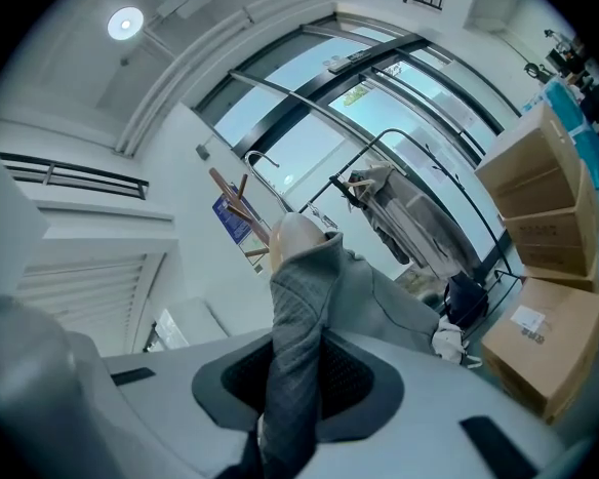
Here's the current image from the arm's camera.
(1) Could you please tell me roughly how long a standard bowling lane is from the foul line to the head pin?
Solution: About 18 metres (60 feet)
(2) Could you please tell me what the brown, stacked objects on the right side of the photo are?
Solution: They are cardboard boxes.
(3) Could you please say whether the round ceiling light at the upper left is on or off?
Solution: The ceiling light is on.
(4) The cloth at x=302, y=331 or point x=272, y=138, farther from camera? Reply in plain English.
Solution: Between point x=272, y=138 and the cloth at x=302, y=331, the one that lies farther from the camera is point x=272, y=138.
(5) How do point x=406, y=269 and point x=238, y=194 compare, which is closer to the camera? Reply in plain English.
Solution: For point x=406, y=269 versus point x=238, y=194, closer to the camera is point x=238, y=194.
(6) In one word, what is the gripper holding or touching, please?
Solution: Fabric
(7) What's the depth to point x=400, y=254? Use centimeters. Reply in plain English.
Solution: Point x=400, y=254 has a depth from the camera of 97.5 centimeters.
